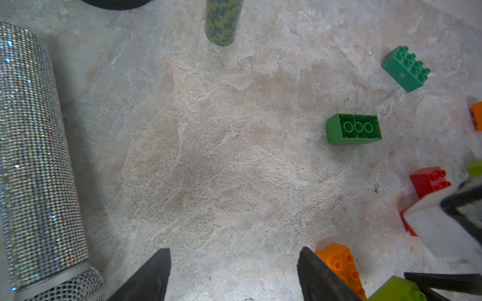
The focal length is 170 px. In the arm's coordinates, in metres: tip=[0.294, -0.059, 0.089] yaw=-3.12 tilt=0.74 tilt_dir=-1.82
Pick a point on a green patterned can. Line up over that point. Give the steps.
Green patterned can: at (223, 10)
Spot straight below the gripper: (216, 230)
Gap right in the image ≈ -0.003 m
Gap up in the image ≈ 0.204 m
Image right, in the arm's axes = (cos(yaw), sin(yaw)) = (cos(-3.12), sin(-3.12)) = (-1.000, -0.022)
Image up, in the arm's axes = (-sin(yaw), cos(yaw)) = (0.022, -1.000)
Move = gap right · image right + gap up · image up = -0.003 · (-1.000, -0.022) + 0.204 · (0.022, -1.000) = (0.007, -0.204) m
Goal = tip + move = (0.294, -0.059) + (0.007, -0.204) = (0.301, -0.263) m
Length of the move = √(0.007² + (-0.204)²) = 0.204 m
Lined up before moving (within 0.02 m)? 0.204 ≥ 0.02, so no
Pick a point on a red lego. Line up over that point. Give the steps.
Red lego: at (429, 181)
Spot straight below the gripper: (216, 230)
Gap right in the image ≈ 0.278 m
Gap up in the image ≈ 0.049 m
Image right, in the arm's axes = (cos(yaw), sin(yaw)) = (cos(-3.12), sin(-3.12)) = (-1.000, -0.022)
Image up, in the arm's axes = (-sin(yaw), cos(yaw)) = (0.022, -1.000)
Move = gap right · image right + gap up · image up = 0.278 · (-1.000, -0.022) + 0.049 · (0.022, -1.000) = (-0.277, -0.055) m
Goal = tip + move = (0.294, -0.059) + (-0.277, -0.055) = (0.017, -0.114) m
Length of the move = √((-0.277)² + (-0.055)²) = 0.282 m
Lined up before moving (within 0.02 m)? 0.282 ≥ 0.02, so no
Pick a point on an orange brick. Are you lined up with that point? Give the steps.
Orange brick: at (335, 255)
Spot straight below the gripper: (216, 230)
Gap right in the image ≈ 0.121 m
Gap up in the image ≈ -0.026 m
Image right, in the arm's axes = (cos(yaw), sin(yaw)) = (cos(-3.12), sin(-3.12)) = (-1.000, -0.022)
Image up, in the arm's axes = (-sin(yaw), cos(yaw)) = (0.022, -1.000)
Move = gap right · image right + gap up · image up = 0.121 · (-1.000, -0.022) + (-0.026) · (0.022, -1.000) = (-0.122, 0.023) m
Goal = tip + move = (0.294, -0.059) + (-0.122, 0.023) = (0.172, -0.036) m
Length of the move = √((-0.122)² + 0.023²) = 0.124 m
Lined up (within 0.02 m)? 0.124 ≥ 0.02, so no
